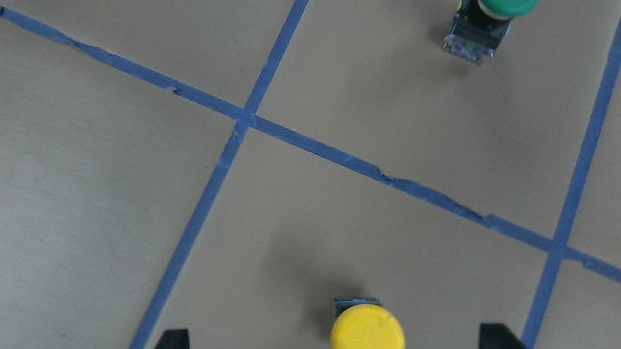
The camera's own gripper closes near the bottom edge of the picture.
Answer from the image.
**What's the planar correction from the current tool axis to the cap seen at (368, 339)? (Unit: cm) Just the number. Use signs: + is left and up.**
-2.6, -4.4

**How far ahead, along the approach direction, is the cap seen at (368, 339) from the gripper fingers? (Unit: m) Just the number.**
0.087

